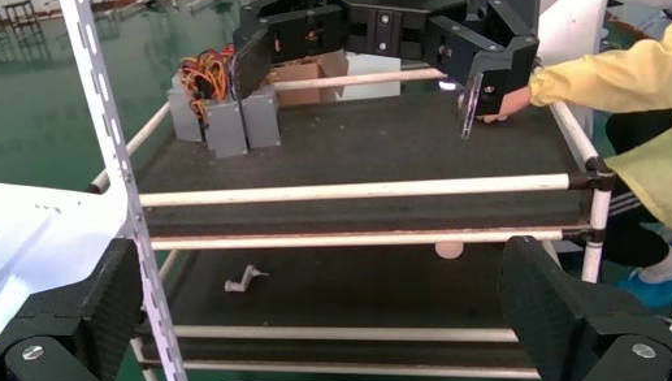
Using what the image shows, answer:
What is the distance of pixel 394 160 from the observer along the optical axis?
1.411m

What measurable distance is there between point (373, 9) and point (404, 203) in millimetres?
940

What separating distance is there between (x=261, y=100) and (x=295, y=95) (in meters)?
0.372

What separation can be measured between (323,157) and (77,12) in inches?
38.45

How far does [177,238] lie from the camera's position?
127.3 cm

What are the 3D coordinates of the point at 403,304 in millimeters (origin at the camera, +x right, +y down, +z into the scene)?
(179, 311, 1535)

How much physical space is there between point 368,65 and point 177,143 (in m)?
0.783

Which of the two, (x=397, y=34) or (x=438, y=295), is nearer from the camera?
(x=397, y=34)

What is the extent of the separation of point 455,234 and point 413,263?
0.528 m

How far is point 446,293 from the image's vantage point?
1.588 meters

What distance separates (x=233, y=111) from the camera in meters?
1.552

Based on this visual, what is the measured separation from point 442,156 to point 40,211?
96.2 centimetres

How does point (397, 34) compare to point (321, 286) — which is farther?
point (321, 286)

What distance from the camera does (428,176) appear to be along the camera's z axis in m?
1.302

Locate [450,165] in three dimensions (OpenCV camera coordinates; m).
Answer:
(0.259, -0.055, 1.334)

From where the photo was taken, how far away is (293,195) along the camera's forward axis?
1.218 m

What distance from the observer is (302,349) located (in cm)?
138.4

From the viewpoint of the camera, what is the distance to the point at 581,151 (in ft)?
4.220

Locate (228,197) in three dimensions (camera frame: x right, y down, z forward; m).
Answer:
(-0.241, 0.015, 1.241)

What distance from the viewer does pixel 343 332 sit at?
1.409 m
